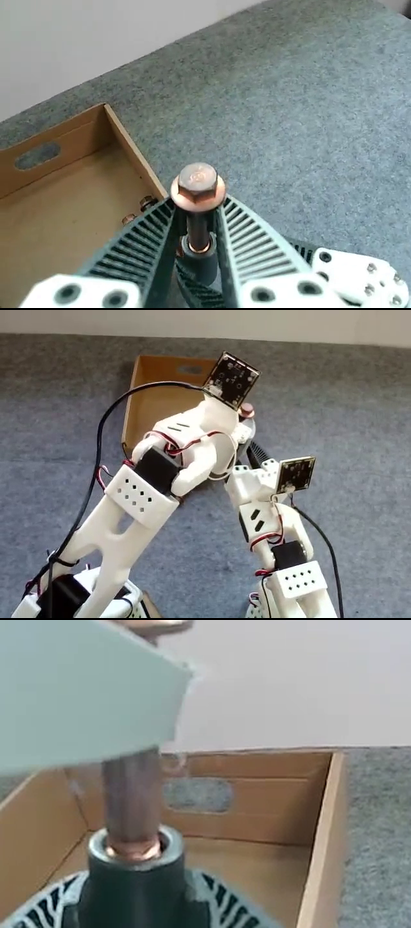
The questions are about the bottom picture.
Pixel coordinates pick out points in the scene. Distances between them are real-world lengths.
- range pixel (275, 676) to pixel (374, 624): 0.075 m
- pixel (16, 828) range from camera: 0.327 m
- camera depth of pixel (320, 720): 0.426 m
